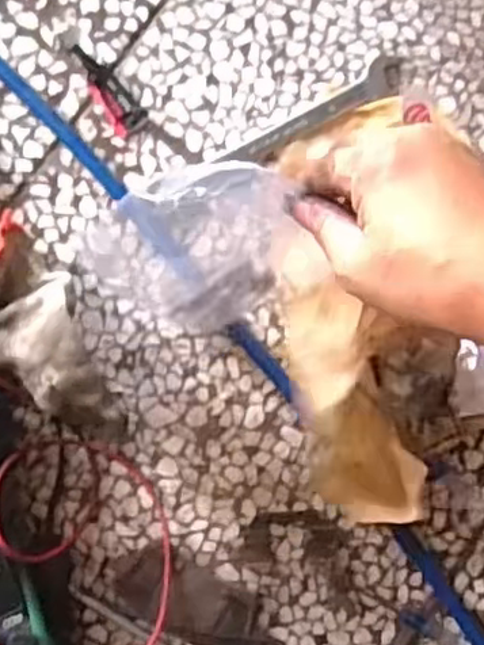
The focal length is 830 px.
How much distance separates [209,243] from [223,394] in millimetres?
104

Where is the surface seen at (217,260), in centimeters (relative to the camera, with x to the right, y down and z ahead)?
(-1.8, -4.2, 57.2)

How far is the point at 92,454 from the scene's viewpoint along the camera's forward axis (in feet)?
1.774

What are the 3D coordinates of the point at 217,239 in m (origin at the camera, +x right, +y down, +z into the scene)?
(-0.018, -0.057, 0.572)

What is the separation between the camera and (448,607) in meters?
0.583

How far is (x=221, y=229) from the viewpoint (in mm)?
572

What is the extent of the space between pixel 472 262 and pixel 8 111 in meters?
0.348

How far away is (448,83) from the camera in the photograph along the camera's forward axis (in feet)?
2.027

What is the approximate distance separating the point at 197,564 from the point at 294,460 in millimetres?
97

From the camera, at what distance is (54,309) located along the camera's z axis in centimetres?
47.6

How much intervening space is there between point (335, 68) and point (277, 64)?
0.139 ft

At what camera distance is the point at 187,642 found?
21.24 inches

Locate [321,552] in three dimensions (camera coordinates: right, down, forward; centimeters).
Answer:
(5.4, 15.8, 57.1)

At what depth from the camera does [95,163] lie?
0.558m

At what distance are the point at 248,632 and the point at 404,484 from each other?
0.142 metres

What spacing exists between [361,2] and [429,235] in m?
0.338

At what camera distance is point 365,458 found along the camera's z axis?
566mm

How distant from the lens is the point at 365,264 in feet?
1.157
